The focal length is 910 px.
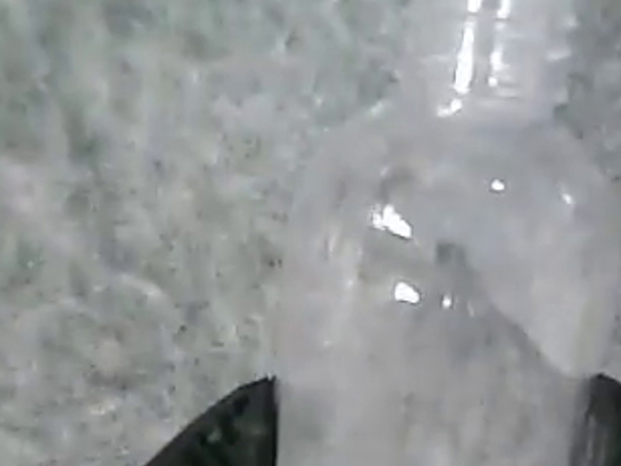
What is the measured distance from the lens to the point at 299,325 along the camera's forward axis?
132mm

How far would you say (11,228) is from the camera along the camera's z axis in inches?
5.46

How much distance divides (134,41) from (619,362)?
82 mm

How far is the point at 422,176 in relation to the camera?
0.390 ft

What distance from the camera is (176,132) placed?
13.0 centimetres

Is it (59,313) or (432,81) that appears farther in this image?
(59,313)

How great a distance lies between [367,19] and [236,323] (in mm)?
49

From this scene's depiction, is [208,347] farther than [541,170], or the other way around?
[208,347]

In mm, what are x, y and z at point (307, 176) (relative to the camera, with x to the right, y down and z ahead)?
(0, -8, 129)

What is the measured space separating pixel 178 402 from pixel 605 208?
2.84 inches

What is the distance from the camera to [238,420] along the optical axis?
0.395 ft

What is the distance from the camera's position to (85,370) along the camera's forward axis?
14.6 centimetres

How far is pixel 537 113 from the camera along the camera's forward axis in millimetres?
117

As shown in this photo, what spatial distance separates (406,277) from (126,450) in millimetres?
58

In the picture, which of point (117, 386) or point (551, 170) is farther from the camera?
point (117, 386)

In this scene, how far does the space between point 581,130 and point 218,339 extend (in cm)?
6.2

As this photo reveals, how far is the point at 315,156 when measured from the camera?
0.420 ft

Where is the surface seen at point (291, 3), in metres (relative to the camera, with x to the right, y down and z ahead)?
(-0.002, -0.030, 0.122)

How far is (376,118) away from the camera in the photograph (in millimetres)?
122

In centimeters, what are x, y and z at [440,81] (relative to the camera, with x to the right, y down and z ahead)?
(1.7, -2.0, 11.8)

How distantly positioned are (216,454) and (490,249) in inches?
1.73
